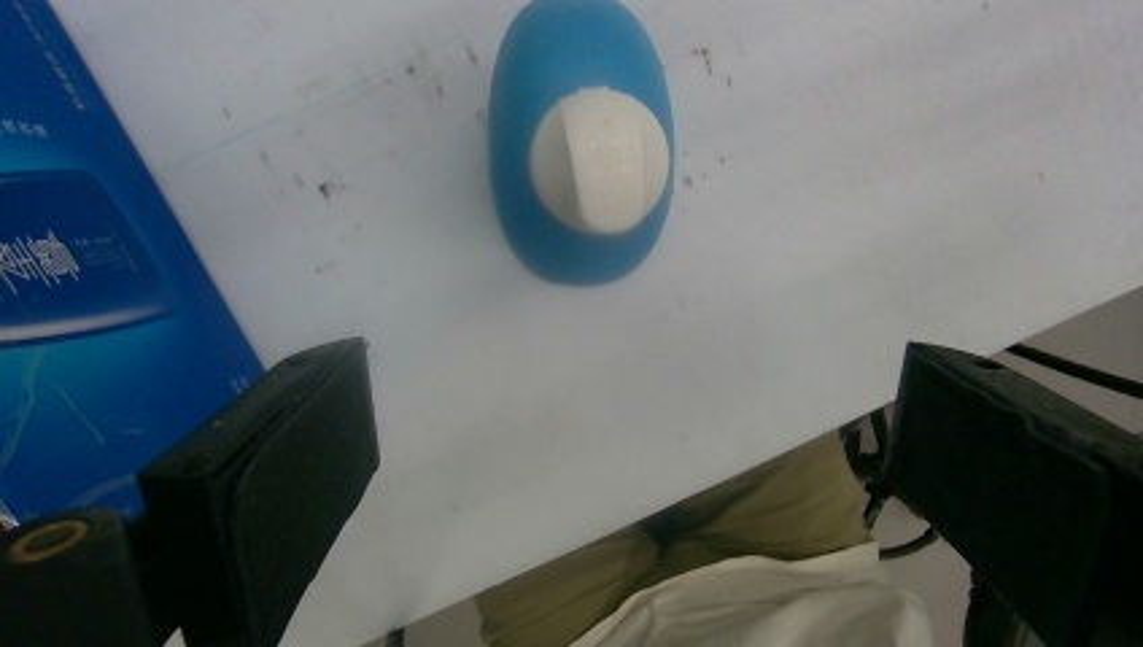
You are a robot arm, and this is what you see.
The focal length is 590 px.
Operator: is the box at 128,359 down or up from the white cap at 602,155 in the frame
Robot: down
Operator: On screen, relative to the blue bottle at 580,128, is the box at 128,359 up or down?
Robot: down
Operator: To put the blue bottle at 580,128 where the box at 128,359 is, should it go right or left in the photo?
Robot: left
